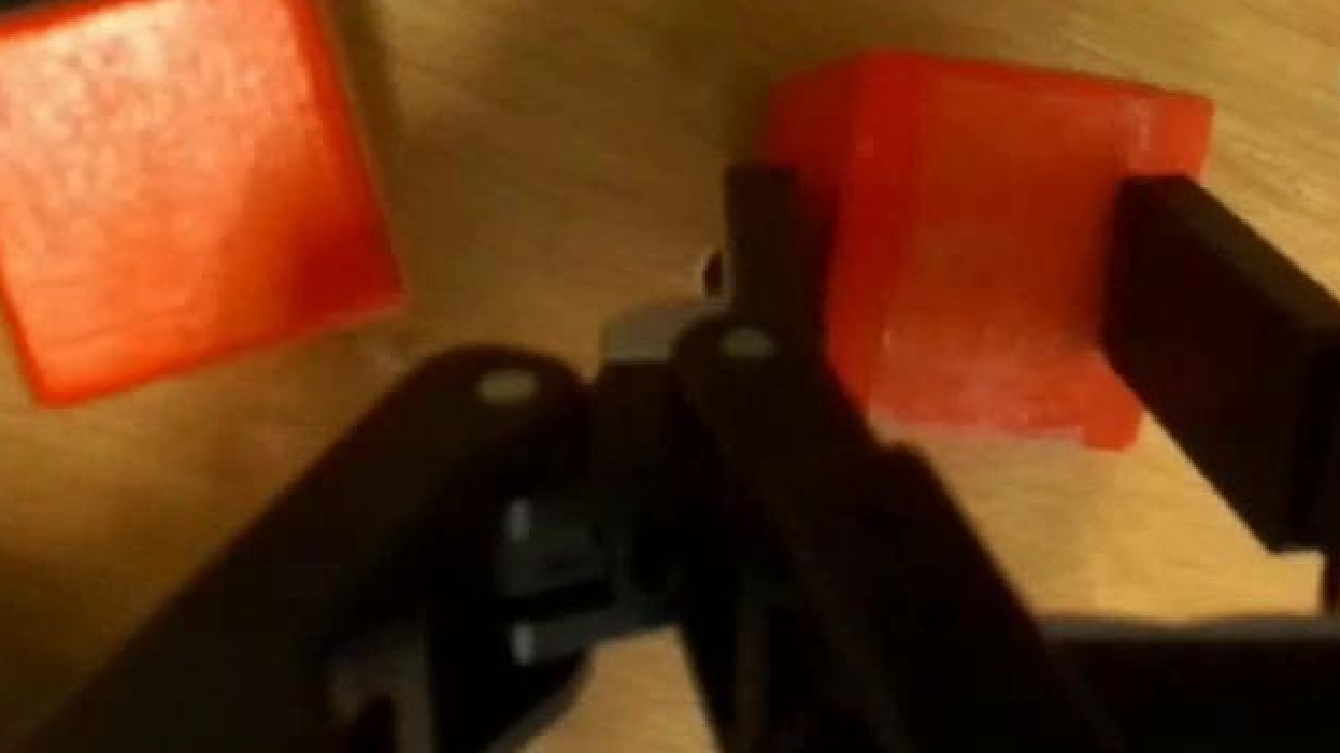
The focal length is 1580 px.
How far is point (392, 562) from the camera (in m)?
0.10
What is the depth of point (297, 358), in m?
0.18
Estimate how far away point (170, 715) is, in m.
0.09
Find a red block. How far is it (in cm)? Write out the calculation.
Location: (964, 162)
Endpoints: (946, 424), (995, 66)
Size in pixels = √((995 − 946)² + (424 − 66)²) = 361 px
Real size ≈ 3.7 cm
Distance from the camera = focal length × real size ÷ size in pixels = 1580 × 3.7 ÷ 361 = 16.2 cm
